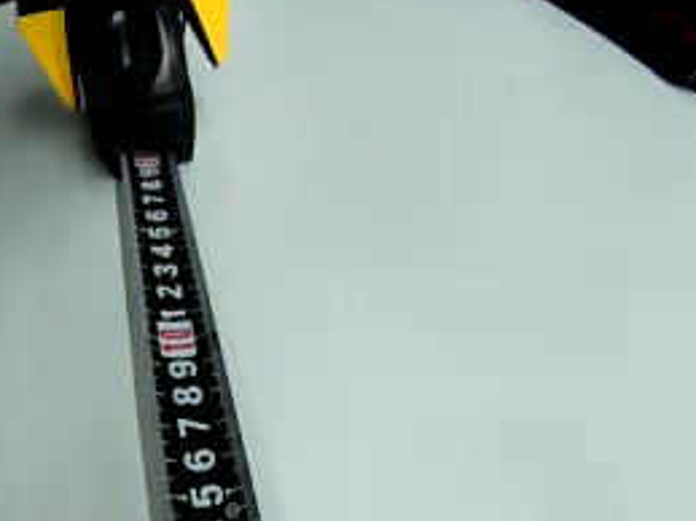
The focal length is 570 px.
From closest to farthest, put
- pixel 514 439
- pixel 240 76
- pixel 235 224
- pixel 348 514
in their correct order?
pixel 348 514 → pixel 514 439 → pixel 235 224 → pixel 240 76

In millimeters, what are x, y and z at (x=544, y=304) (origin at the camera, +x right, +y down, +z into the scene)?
(72, 14, 200)

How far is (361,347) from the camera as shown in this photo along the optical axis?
0.178m

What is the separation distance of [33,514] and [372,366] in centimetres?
11.0

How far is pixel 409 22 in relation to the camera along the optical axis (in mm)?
375

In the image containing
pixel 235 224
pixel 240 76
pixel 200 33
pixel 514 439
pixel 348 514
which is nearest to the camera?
pixel 348 514

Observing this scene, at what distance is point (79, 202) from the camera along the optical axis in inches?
8.67

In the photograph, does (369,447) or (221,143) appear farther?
(221,143)

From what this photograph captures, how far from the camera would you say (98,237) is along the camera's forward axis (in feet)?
0.672

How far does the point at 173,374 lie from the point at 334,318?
5.6 cm

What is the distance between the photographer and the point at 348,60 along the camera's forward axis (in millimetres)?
322

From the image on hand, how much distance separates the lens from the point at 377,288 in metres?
0.197

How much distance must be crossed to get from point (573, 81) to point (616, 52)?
0.105 meters

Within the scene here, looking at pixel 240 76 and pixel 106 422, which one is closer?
pixel 106 422

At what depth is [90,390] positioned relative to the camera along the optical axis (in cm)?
15.7

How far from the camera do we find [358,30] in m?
0.357

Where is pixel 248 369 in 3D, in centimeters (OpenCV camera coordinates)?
(-3.0, 3.3, 16.8)

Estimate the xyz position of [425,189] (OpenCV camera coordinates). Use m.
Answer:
(0.033, -0.030, 0.238)

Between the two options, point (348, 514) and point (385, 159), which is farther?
point (385, 159)

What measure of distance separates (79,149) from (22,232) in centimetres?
6.0

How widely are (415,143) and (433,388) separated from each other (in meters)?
0.132

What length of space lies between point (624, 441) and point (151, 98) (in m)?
0.216

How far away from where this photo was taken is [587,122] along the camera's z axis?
0.303 m
